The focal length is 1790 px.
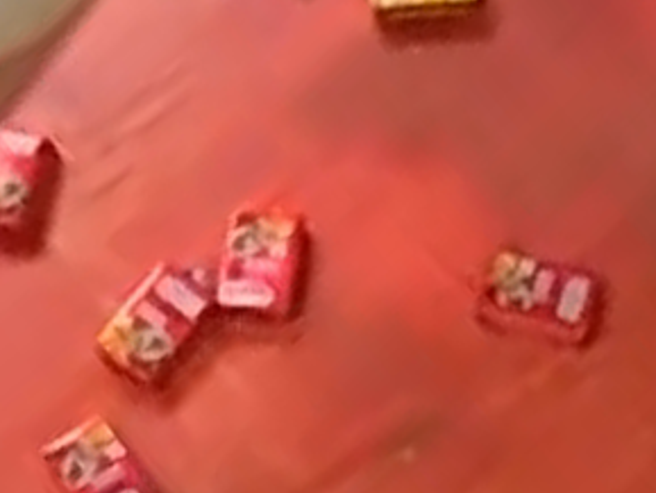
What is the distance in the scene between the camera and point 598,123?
42.5cm

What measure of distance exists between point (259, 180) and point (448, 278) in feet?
0.165

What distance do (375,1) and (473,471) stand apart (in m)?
0.120

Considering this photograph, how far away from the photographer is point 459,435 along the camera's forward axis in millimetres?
396

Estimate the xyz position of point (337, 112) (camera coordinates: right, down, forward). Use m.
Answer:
(0.002, -0.032, 0.429)

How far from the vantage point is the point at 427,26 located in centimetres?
43.6

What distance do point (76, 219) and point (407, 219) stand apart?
77 millimetres

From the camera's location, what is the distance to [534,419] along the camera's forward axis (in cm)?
39.7

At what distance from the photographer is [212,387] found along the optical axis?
40.3 cm

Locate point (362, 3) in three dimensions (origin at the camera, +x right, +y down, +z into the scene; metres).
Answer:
(0.008, -0.059, 0.439)

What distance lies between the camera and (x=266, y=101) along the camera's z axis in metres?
0.431

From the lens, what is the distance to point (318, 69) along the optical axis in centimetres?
43.3

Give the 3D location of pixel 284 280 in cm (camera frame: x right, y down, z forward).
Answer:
(-1.0, 0.8, 40.8)

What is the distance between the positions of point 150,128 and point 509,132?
85mm

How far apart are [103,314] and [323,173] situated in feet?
0.200

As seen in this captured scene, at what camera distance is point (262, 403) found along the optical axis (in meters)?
0.402

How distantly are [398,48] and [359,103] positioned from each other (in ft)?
0.060

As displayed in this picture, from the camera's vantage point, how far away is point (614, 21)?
0.436 m
